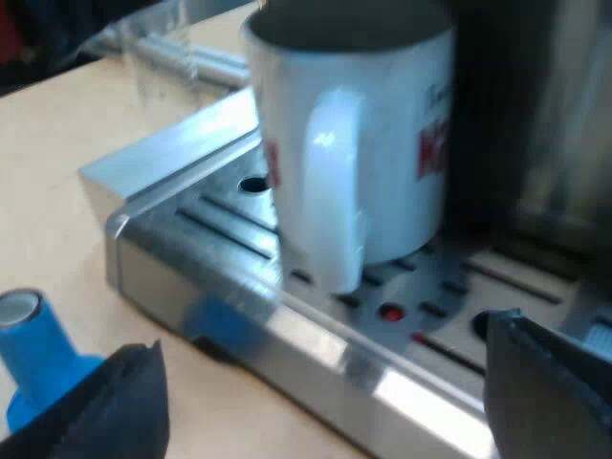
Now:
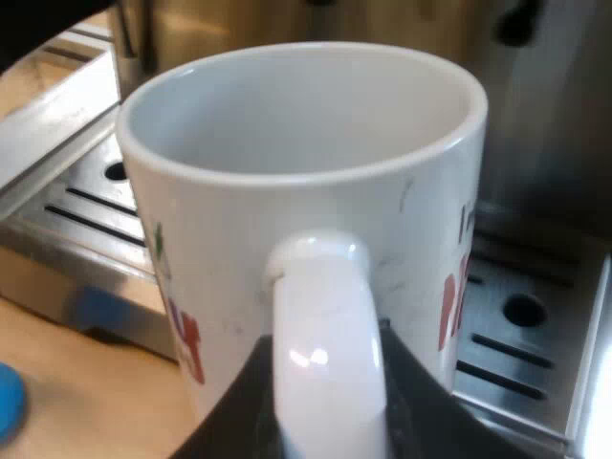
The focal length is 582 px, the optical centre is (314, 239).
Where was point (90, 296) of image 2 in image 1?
[203, 303]
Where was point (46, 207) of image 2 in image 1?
[178, 210]
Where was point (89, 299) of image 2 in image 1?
[202, 306]
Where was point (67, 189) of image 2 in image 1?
[201, 196]
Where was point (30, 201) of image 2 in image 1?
[165, 203]
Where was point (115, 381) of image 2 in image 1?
[216, 399]
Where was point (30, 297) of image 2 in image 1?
[149, 299]
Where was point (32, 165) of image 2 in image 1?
[175, 173]
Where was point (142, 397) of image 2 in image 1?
[240, 422]
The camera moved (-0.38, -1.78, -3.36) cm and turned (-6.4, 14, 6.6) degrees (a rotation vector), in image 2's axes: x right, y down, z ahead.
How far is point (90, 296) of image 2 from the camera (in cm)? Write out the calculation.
Same point in image 1: (203, 303)
Lens distortion: small
Corrected for the turn = (203, 303) rotated by (6.4, -14, -6.6) degrees = (52, 262)
Disparity in x = 52 − 90 = -38 px
Pixels from centre = 52 − 314 = -262 px
Depth = (focal length × move right − pixels from centre × move ahead) ÷ disparity = (582 × (-0.38) − (-262) × (-3.36)) ÷ (-38) = (-221.16 − 880.32) ÷ (-38) = -1101.48 ÷ (-38) = 29.0 cm
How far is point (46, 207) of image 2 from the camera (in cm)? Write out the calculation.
Same point in image 1: (178, 210)
Lens distortion: small
Corrected for the turn = (178, 210) rotated by (6.4, -14, -6.6) degrees = (6, 164)
Disparity in y = 164 − 207 = -43 px
Pixels from centre = 164 − 239 = -75 px
Depth = (focal length × move down − pixels from centre × move ahead) ÷ disparity = (582 × (-1.78) − (-75) × (-3.36)) ÷ (-43) = (-1035.96 − 252) ÷ (-43) = -1287.96 ÷ (-43) = 30.0 cm
